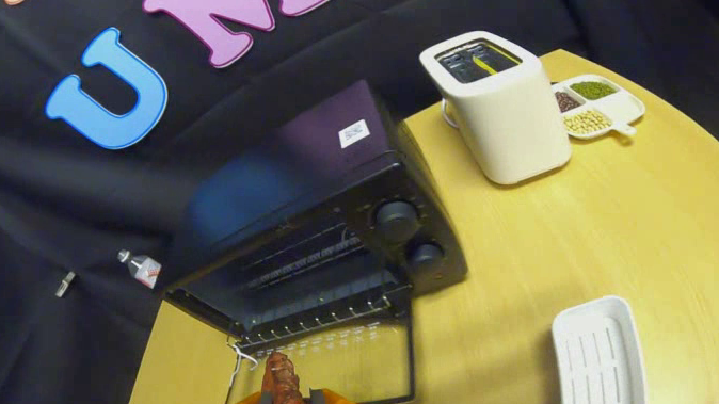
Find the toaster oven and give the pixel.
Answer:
[322, 228]

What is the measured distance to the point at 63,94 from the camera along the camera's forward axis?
59.9cm

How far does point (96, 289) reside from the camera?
83.1cm

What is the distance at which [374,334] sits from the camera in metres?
0.373

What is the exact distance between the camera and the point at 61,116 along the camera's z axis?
62.9cm

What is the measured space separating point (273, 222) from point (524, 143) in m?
0.297

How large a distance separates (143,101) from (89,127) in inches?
6.96

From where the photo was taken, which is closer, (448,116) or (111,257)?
(448,116)

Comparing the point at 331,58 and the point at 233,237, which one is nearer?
the point at 233,237

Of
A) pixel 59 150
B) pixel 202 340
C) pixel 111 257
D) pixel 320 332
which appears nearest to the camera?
pixel 320 332

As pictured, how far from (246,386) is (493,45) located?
635 millimetres

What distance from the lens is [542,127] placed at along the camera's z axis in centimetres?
35.6

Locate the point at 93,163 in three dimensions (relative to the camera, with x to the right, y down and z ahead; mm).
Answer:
(-686, -149, 727)

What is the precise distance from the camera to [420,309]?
370 mm

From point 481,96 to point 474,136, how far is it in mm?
77

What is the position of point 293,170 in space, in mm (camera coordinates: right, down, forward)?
(-65, -38, 349)

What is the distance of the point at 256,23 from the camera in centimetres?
63.2

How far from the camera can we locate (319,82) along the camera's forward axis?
0.736 m
